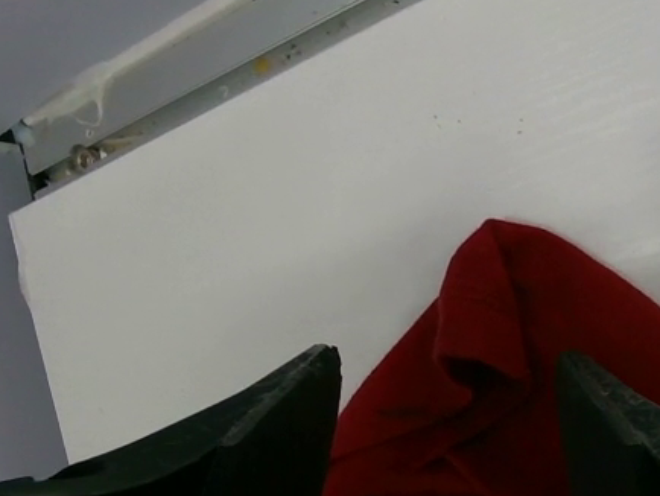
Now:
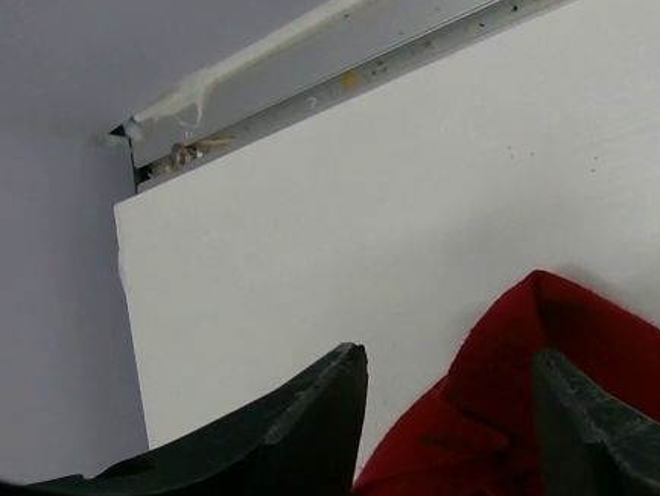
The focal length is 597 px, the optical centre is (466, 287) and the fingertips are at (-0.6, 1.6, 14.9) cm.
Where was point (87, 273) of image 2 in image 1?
out of view
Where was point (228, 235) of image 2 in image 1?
[143, 234]
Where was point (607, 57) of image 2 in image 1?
[524, 22]
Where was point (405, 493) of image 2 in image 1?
[357, 472]
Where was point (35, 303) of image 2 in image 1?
out of view
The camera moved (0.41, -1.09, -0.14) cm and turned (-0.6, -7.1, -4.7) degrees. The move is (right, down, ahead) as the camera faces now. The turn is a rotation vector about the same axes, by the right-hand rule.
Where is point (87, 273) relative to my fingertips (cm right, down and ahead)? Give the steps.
Same point in image 1: out of view, so can't triangulate
Depth ≈ 29.7 cm
Right of the camera ≈ -19.1 cm
Down from the camera ≈ -0.7 cm
From the fingertips = (right, down, depth) - fingertips = (-19.1, -0.7, 29.7) - (-0.6, 1.6, 14.9) = (-18.5, -2.3, 14.8) cm
Between the fingers? no
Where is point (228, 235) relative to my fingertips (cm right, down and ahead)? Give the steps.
Same point in image 1: (143, 234)
Lens distortion: small
Without the rotation = (143, 234) rotated by (0.6, 7.1, 4.7) degrees = (238, 209)
Shift in y = 209 - 235 = -26 px
Pixels from centre = 209 - 287 = -78 px
Depth = (focal length * move down - pixels from centre * move ahead) / shift = (597 * (-1.09) - (-78) * (-0.14)) / (-26) = (-650.73 - 10.92) / (-26) = -661.65 / (-26) = 25.4 cm
Right of the camera = (x - centre x) * depth / focal length = (228 - 466) * 25.4 / 597 = -10.1 cm
Down from the camera = (y - centre y) * depth / focal length = (235 - 287) * 25.4 / 597 = -2.2 cm
From the fingertips = (right, down, depth) - fingertips = (-10.1, -2.2, 25.4) - (-0.6, 1.6, 14.9) = (-9.5, -3.8, 10.5) cm
Between the fingers? no
